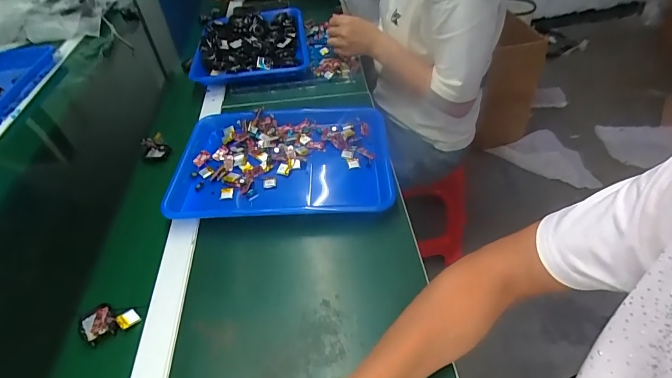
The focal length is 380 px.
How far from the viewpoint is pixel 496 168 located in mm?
1390

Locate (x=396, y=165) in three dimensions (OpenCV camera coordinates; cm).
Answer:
(14.8, -5.7, 92.6)

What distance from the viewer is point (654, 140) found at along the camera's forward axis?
1.566 m

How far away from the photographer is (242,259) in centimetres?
51.3

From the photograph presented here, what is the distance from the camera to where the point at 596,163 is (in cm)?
151.0

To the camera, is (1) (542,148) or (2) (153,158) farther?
(1) (542,148)

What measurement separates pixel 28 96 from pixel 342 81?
69.4 centimetres

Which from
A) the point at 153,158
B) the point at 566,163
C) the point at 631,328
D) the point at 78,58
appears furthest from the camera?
the point at 566,163

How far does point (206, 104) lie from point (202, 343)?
0.523 metres

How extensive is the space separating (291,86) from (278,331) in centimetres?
52.8

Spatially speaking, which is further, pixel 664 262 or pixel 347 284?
pixel 347 284

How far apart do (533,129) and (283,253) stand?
1.564 metres

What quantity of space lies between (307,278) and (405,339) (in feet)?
0.537

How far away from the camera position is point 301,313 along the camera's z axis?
450 mm

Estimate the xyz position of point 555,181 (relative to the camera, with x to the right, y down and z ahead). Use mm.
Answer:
(836, -28, 1455)

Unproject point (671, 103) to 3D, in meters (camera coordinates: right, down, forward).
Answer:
(1.480, -0.377, 1.685)

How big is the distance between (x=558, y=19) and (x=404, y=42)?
183.0 cm

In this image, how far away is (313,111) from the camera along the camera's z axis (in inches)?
27.65

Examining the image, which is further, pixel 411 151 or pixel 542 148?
pixel 542 148

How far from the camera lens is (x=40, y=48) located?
0.962m

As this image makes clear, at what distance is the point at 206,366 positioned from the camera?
0.415 meters

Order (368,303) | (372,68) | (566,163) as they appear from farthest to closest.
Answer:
(566,163) → (372,68) → (368,303)

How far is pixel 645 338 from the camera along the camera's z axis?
29.7cm
